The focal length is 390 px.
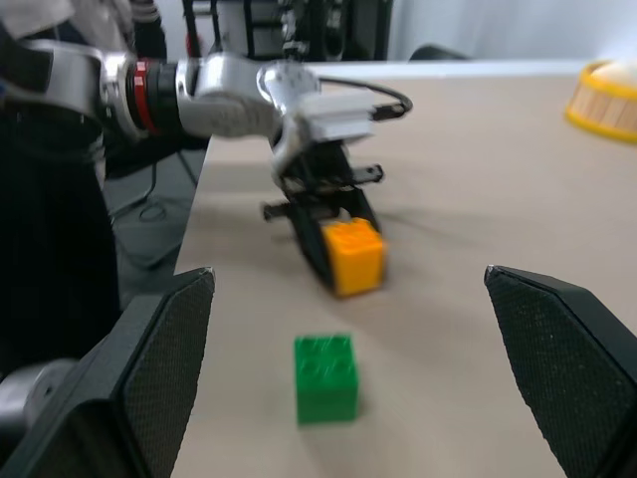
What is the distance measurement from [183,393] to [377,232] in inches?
9.03

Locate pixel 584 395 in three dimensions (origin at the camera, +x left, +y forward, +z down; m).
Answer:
(-0.046, 0.067, 0.027)

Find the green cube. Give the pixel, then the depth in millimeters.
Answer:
(326, 376), 181 millimeters

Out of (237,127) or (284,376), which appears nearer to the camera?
(284,376)

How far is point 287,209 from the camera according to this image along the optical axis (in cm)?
30.7

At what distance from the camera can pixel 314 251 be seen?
27.3 cm

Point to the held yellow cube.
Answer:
(352,257)

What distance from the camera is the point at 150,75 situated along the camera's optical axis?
317mm

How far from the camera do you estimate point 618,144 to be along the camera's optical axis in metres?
0.505

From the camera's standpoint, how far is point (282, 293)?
278mm

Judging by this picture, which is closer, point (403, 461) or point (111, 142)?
point (403, 461)

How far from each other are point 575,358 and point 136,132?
0.351m

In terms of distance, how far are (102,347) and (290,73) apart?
0.299 meters

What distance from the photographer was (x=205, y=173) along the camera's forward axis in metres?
0.427

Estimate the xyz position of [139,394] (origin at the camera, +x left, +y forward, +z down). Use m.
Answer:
(0.027, 0.060, 0.024)

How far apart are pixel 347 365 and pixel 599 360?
0.430 feet

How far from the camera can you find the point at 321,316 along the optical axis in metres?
0.260

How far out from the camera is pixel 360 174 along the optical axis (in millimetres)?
309
